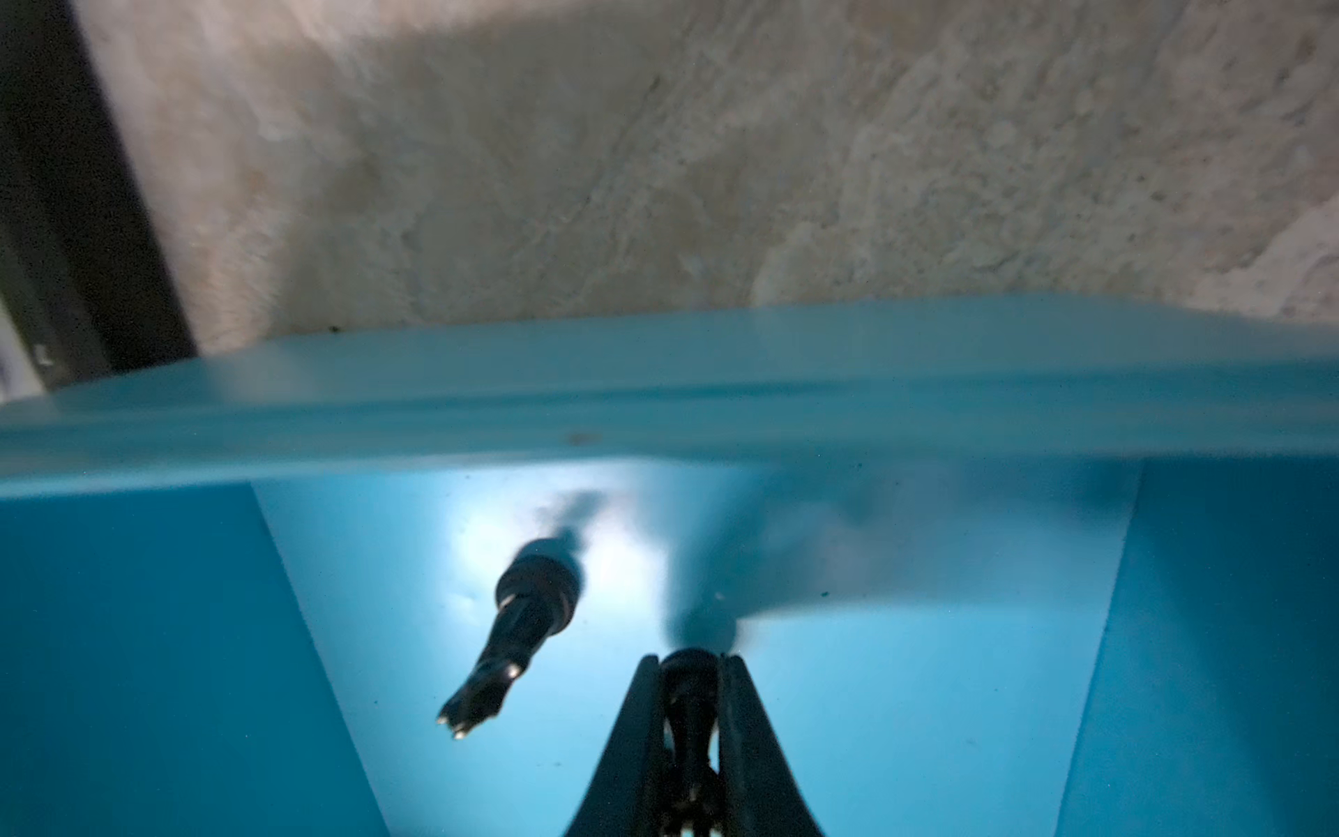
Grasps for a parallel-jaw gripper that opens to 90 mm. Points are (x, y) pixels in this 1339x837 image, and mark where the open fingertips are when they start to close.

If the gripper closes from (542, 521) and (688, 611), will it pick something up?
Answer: No

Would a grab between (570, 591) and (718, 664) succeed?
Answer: No

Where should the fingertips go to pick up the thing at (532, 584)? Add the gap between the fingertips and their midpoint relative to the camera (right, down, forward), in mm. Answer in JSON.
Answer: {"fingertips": [[462, 568], [602, 653]], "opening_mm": 35, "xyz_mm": [-33, 40, 101]}

